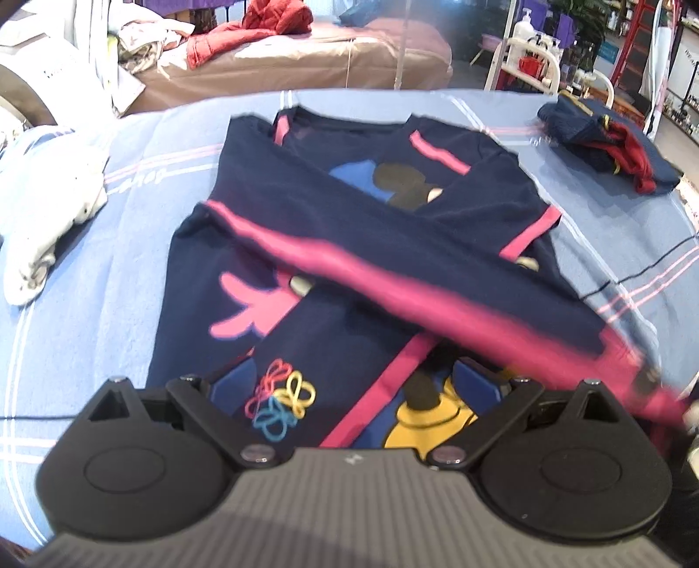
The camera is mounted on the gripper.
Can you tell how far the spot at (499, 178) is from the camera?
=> Depth: 33.4 cm.
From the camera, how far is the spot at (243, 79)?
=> Its depth is about 95.5 cm.
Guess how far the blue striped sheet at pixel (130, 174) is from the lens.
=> I'd estimate 33.9 cm.
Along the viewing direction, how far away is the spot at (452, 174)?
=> The depth is 36.8 cm.
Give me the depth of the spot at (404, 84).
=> Roughly 110.7 cm from the viewpoint.
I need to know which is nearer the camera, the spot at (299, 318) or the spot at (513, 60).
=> The spot at (299, 318), I think.
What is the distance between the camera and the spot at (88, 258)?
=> About 25.4 cm.
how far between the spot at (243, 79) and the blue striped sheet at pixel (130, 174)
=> Around 85.0 cm.
